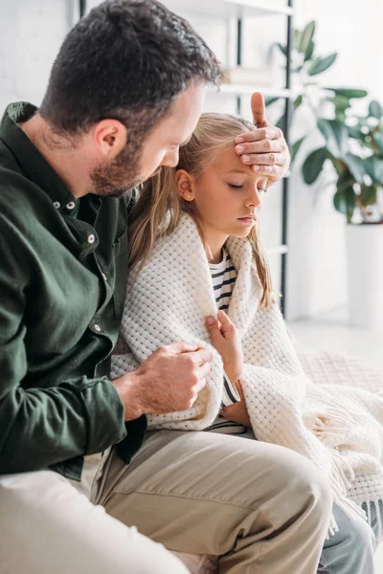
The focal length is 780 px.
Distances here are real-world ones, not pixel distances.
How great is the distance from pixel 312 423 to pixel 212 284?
370 mm

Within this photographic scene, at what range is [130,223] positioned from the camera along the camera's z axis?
165 centimetres

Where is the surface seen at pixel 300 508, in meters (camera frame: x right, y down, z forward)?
(0.18, 0.37, 1.29)

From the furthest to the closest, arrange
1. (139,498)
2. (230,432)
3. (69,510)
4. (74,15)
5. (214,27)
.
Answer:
(214,27), (74,15), (230,432), (139,498), (69,510)

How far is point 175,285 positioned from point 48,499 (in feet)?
1.86

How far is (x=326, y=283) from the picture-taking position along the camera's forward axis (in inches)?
186

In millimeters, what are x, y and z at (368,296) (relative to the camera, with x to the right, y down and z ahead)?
(951, 49, 4172)

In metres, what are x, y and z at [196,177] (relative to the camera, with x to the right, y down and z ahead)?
(0.01, -0.24, 1.68)

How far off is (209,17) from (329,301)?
6.25 feet

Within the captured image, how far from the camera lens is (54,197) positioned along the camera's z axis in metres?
1.29

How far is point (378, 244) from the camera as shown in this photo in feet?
13.4

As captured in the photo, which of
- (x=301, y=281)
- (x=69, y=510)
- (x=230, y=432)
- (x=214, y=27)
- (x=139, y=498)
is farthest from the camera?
(x=301, y=281)

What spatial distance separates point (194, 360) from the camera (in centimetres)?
137

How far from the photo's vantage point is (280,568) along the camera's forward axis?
1.28 metres

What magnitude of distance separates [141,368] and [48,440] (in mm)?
239

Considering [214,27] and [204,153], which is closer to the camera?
[204,153]

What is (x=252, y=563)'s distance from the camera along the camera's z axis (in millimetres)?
1303

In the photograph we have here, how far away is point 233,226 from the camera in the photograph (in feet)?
5.43

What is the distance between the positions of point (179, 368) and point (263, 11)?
2.69 metres

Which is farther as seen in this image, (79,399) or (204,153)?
(204,153)

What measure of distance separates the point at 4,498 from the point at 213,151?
84 cm

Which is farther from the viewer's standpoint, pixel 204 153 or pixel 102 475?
pixel 204 153

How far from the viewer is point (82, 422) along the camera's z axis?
120 cm
